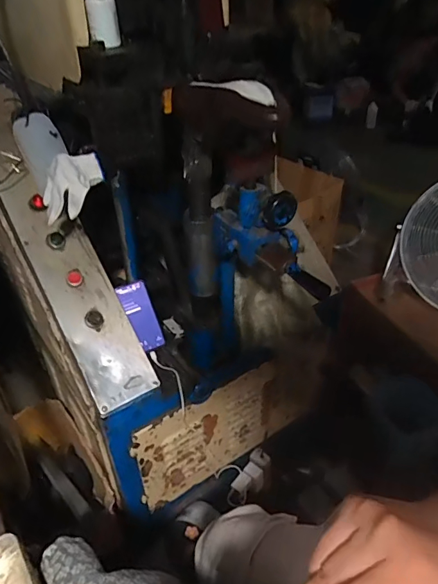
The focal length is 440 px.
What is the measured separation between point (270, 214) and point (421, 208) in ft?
3.55

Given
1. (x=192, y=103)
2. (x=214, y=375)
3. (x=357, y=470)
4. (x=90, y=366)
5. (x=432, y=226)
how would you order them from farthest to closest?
(x=432, y=226) > (x=357, y=470) > (x=214, y=375) > (x=90, y=366) > (x=192, y=103)

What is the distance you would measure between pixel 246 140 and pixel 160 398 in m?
0.52

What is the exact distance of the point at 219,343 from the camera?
1034 millimetres

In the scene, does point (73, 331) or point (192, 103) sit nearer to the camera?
point (192, 103)

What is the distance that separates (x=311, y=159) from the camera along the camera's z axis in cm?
243.1

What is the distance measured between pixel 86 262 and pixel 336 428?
92.1 cm

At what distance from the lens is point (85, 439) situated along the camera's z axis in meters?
1.07

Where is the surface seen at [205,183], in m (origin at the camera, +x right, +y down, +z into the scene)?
(-0.027, -0.214, 0.874)

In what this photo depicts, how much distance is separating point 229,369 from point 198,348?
0.10 m

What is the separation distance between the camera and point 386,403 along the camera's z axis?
56.52 inches

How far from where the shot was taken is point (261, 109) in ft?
2.02

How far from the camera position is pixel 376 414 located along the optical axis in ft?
4.56

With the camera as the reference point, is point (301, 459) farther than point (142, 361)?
Yes

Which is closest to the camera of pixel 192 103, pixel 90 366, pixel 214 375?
pixel 192 103

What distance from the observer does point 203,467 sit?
109.7 centimetres

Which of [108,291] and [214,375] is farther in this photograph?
[214,375]

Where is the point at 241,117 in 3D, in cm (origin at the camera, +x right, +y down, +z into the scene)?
(3.2, -25.4, 64.8)

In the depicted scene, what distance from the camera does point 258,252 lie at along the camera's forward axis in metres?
0.75

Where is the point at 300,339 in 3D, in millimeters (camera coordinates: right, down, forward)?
(198, 117, 1087)

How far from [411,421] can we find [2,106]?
1387 mm

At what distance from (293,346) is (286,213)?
46.2 centimetres

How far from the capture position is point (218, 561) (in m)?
0.60
